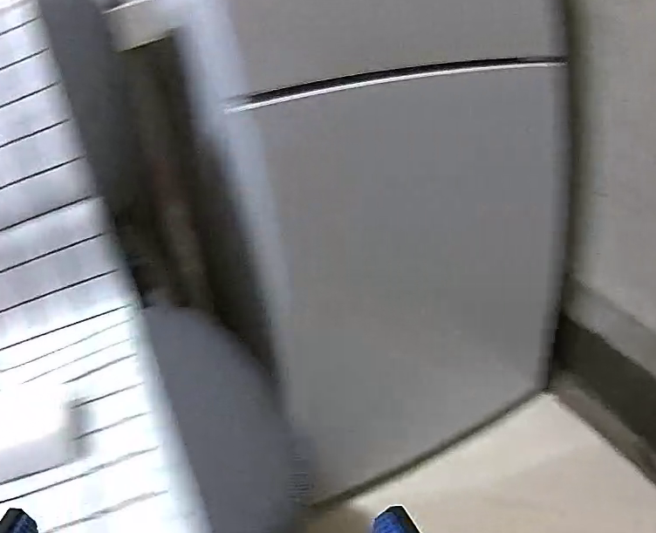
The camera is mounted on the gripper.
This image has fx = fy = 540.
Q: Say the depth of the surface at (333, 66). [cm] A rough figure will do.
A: about 53 centimeters
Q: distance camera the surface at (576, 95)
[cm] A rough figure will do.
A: about 79 centimeters
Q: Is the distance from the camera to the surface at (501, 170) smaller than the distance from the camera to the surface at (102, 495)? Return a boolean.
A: false
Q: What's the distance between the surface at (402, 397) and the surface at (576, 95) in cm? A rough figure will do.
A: about 57 centimeters
